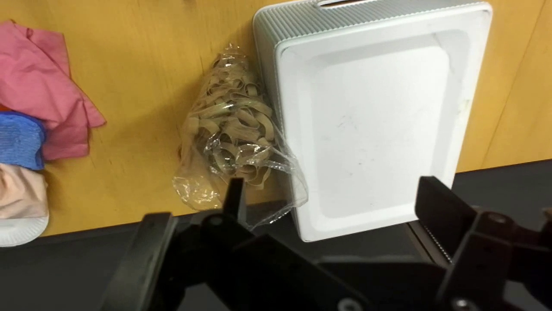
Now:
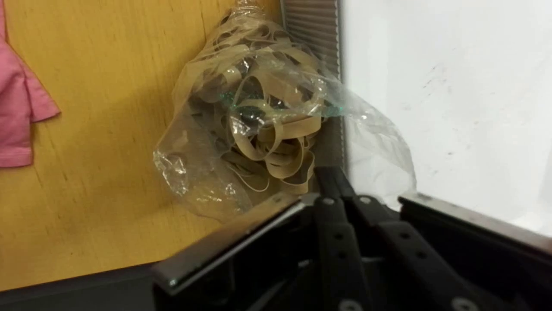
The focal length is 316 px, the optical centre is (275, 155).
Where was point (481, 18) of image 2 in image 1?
[372, 88]
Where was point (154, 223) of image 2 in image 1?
[171, 192]
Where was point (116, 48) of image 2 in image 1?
[142, 80]
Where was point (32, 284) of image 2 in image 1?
[90, 228]
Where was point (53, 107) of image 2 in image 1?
[101, 118]
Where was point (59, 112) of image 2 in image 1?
[105, 121]
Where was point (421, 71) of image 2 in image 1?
[334, 119]
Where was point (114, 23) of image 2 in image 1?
[140, 64]
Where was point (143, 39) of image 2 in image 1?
[160, 73]
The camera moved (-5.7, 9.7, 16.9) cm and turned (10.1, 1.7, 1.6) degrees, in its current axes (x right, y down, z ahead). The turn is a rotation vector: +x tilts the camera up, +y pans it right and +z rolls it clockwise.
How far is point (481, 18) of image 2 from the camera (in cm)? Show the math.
In image 1: (372, 88)
Lens distortion: small
With the camera's turn undone = (372, 88) rotated by (-10.1, -1.7, -1.6) degrees = (359, 143)
Disparity in y = 143 − 18 = 125 px
Pixels from centre = 143 − 155 = -12 px
Depth = (focal length × move down − pixels from centre × move ahead) / disparity = (316 × 9.7 − (-12) × 16.9) / 125 = (3065.2 − (-202.8)) / 125 = 3268 / 125 = 26.1 cm
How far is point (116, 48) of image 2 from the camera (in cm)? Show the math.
In image 1: (142, 80)
Lens distortion: small
With the camera's turn undone = (142, 80) rotated by (-10.1, -1.7, -1.6) degrees = (133, 140)
Disparity in y = 140 − 48 = 92 px
Pixels from centre = 140 − 155 = -15 px
Depth = (focal length × move down − pixels from centre × move ahead) / disparity = (316 × 9.7 − (-15) × 16.9) / 92 = (3065.2 − (-253.5)) / 92 = 3318.7 / 92 = 36.1 cm
